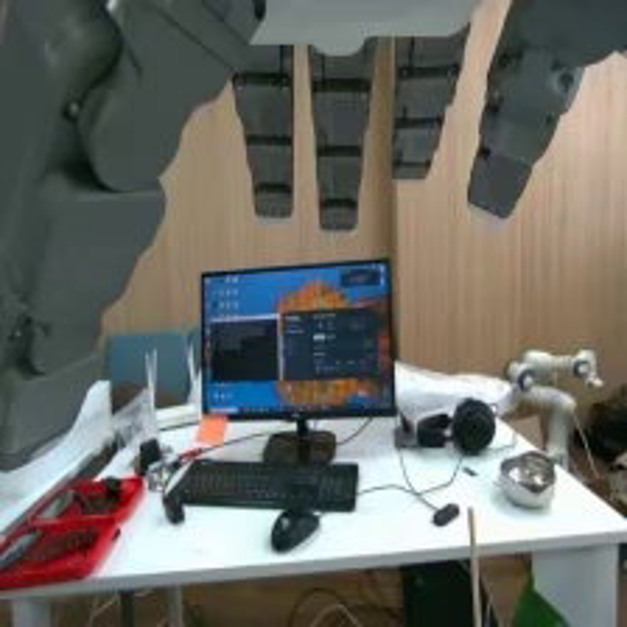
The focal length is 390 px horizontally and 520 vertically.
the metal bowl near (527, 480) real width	11 centimeters.
